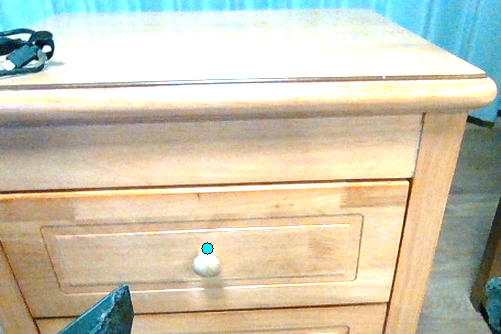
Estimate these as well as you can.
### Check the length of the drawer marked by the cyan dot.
Somewhere around 0.370 m.

